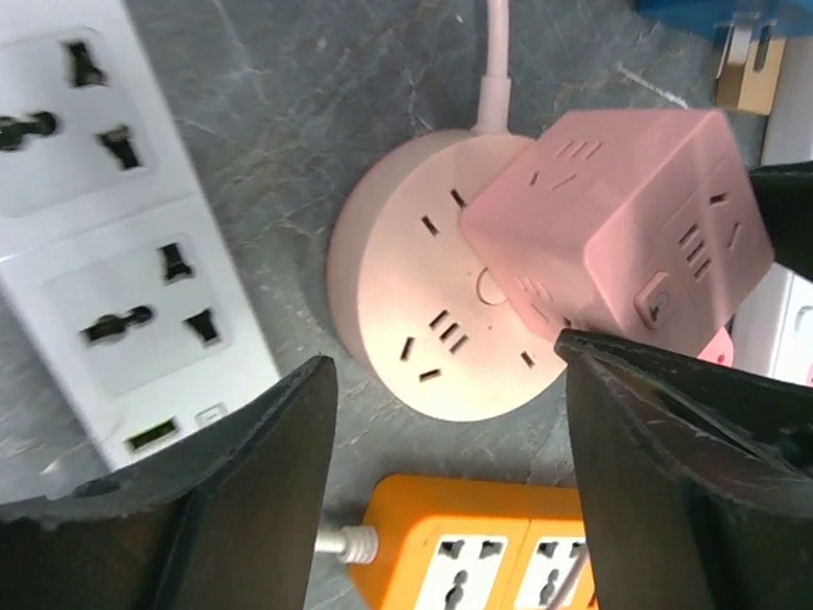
**Question:** Pulling the pink cube adapter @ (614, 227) to centre it in the picture: is the trailing edge its left or right side?
**Answer:** Right.

**Question:** If someone who confuses left with right were asked to point at the object on the right here, which would they point at, the pink cube adapter or the round socket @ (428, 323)?
**Answer:** The round socket.

